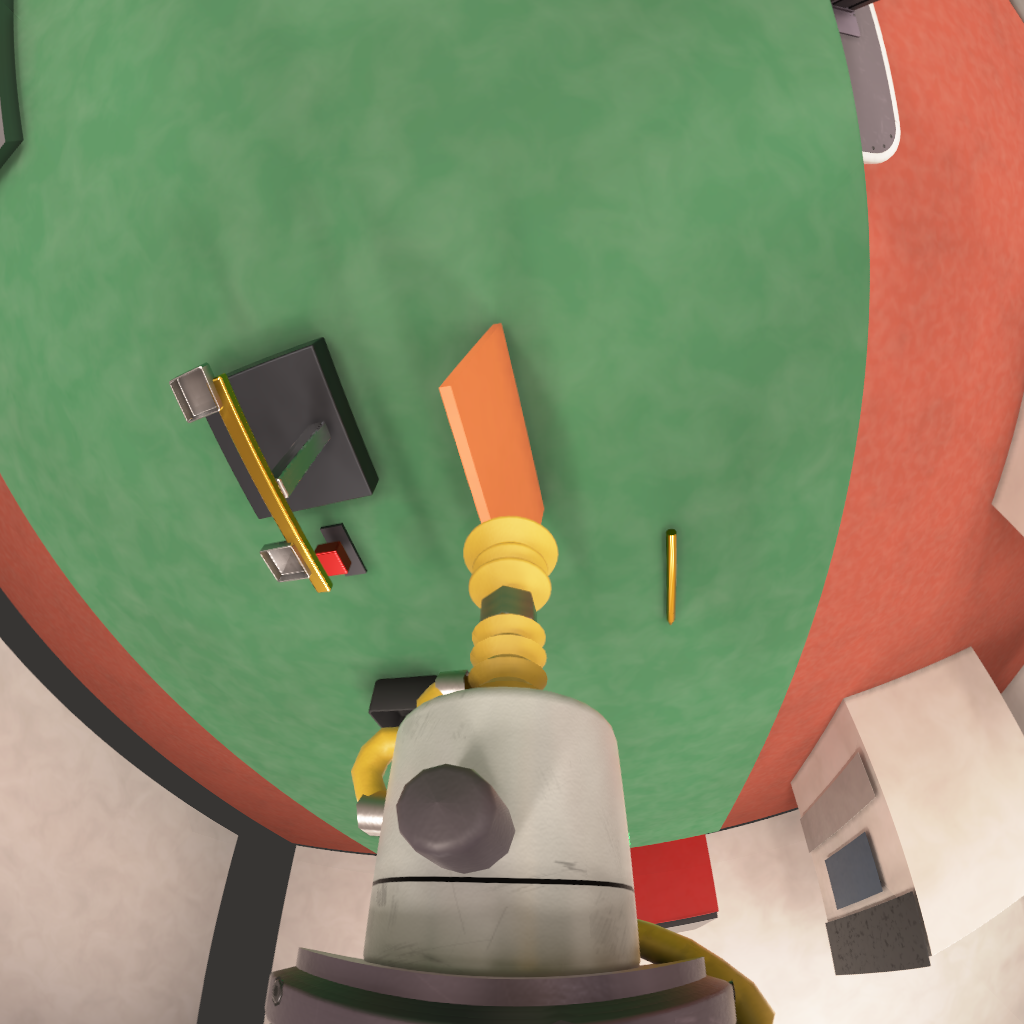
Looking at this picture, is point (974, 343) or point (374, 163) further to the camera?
point (974, 343)

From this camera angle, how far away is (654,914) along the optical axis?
57.63 inches

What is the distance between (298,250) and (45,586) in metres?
2.971

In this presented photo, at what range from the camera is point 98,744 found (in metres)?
2.971

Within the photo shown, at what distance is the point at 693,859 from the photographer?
1.631 m

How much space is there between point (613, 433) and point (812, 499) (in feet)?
0.722

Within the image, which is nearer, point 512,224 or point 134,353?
point 512,224

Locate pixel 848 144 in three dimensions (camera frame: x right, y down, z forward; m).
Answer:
(0.252, -0.275, 0.212)

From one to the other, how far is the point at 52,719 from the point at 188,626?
4.599 m

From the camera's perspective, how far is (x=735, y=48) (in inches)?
7.25

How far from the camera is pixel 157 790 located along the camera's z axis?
348.5 centimetres

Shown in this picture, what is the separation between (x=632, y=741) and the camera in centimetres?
65.3

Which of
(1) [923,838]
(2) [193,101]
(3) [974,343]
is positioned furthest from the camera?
(1) [923,838]

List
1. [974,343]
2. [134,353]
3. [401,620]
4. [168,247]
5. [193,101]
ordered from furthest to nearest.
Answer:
[974,343], [401,620], [134,353], [168,247], [193,101]

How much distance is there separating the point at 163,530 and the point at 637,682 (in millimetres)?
594

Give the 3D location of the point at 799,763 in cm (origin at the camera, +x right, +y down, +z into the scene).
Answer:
(210.6, 184.3, 267.7)

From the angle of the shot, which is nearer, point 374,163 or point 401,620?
point 374,163

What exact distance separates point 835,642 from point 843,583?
435 millimetres

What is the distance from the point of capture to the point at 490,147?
0.796 ft

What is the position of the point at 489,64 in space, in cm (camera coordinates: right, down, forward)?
(-1.4, -28.7, 20.7)

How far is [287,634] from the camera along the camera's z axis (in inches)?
20.26

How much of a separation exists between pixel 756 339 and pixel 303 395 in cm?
34.4

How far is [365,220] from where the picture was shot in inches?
10.61
